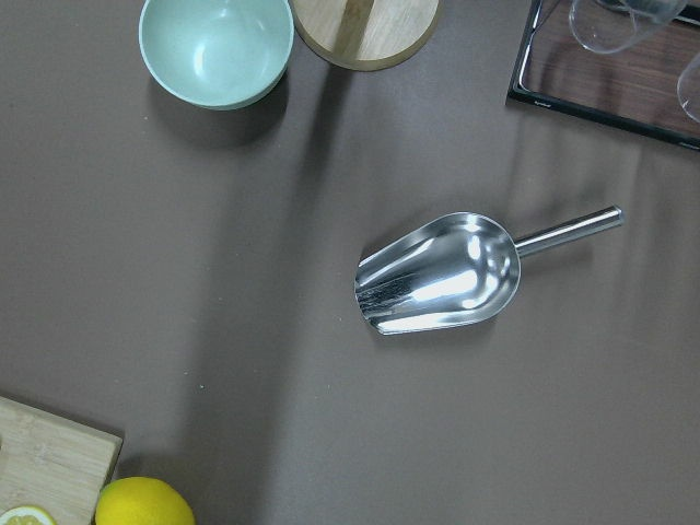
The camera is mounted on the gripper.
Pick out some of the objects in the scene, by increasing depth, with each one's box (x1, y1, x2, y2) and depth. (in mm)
- yellow lemon: [95, 477, 195, 525]; 415 mm
- wooden cutting board: [0, 397, 121, 525]; 449 mm
- metal scoop: [354, 207, 623, 335]; 457 mm
- light green bowl: [139, 0, 294, 109]; 484 mm
- round wooden board: [290, 0, 440, 71]; 486 mm
- black tray: [508, 0, 700, 151]; 490 mm

